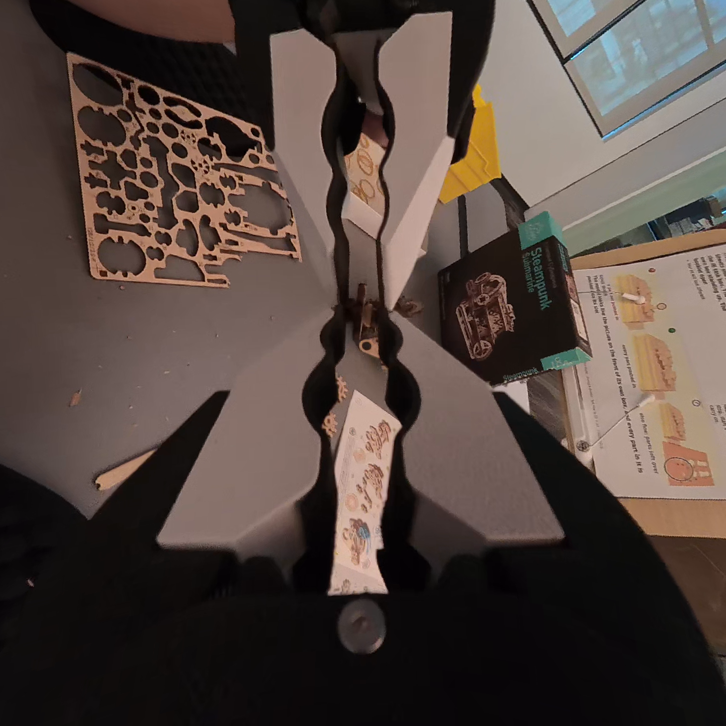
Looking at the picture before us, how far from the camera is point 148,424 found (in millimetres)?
270

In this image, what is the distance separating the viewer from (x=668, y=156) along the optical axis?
2760 mm

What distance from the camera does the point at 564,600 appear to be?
5.7 centimetres

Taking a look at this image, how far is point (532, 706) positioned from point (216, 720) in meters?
0.034

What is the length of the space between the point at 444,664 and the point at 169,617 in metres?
0.037

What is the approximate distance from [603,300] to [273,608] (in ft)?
1.784

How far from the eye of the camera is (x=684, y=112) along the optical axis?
270.9cm

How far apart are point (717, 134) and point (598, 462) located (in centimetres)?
341.8

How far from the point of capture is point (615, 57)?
8.260 feet

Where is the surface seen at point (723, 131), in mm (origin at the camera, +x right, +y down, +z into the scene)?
(2374, -1528, 2542)

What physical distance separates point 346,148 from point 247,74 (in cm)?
5.0

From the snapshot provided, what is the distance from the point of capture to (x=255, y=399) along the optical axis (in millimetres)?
93

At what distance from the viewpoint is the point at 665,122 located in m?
2.775

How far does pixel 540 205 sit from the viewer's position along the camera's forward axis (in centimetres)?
345.2

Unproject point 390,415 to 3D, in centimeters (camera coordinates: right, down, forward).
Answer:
(3.0, 5.5, 43.4)

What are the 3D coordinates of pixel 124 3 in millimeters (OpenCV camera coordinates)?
(-168, -254, 275)

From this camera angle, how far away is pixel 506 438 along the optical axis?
3.25 inches

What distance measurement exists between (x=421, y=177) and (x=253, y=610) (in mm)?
131
